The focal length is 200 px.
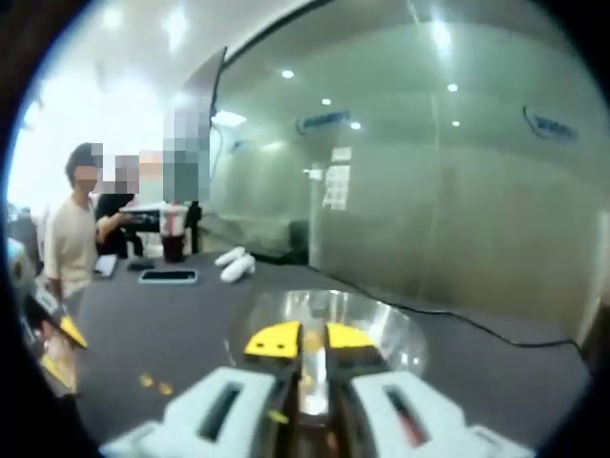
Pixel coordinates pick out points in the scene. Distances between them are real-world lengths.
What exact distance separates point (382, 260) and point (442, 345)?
0.32 metres

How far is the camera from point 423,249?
46.7 cm

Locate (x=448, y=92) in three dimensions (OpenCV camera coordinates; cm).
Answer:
(37.3, -38.5, 35.7)

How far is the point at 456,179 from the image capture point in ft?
1.29

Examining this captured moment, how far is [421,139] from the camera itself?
441 mm

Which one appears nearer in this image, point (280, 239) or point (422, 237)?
point (422, 237)

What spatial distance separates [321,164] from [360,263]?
35.6 centimetres

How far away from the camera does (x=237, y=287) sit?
450mm

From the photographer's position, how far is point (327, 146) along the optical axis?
25.38 inches

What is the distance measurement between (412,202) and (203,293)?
1.832ft

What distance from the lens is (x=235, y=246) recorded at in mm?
1075

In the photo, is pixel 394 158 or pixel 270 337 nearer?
pixel 270 337

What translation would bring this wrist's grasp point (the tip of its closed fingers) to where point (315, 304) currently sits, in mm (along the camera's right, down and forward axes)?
(-8, 41, 124)

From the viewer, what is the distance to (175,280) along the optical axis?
397 mm

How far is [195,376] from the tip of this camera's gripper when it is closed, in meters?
0.20

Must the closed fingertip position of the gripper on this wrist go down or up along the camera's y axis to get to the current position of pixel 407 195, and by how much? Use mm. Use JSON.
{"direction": "up", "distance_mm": 152}

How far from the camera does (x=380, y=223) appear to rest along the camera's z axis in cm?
54.7

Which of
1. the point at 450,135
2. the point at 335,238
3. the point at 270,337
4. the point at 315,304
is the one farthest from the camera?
the point at 335,238

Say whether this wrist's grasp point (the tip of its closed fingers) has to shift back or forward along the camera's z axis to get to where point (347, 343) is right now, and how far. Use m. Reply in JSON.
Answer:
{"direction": "back", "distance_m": 0.049}

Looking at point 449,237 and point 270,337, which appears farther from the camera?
point 449,237

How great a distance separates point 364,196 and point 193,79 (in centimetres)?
91.5

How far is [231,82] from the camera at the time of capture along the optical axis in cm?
113.2

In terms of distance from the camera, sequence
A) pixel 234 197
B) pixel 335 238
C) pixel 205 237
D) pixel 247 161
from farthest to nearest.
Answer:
pixel 205 237, pixel 234 197, pixel 247 161, pixel 335 238

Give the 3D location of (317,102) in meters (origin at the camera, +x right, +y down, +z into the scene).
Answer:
(0.017, -0.490, 0.650)

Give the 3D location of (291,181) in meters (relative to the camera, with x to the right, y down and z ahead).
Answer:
(-0.086, -0.194, 0.765)

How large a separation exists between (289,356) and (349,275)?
1.923 feet

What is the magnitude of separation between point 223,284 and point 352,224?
16.09 inches
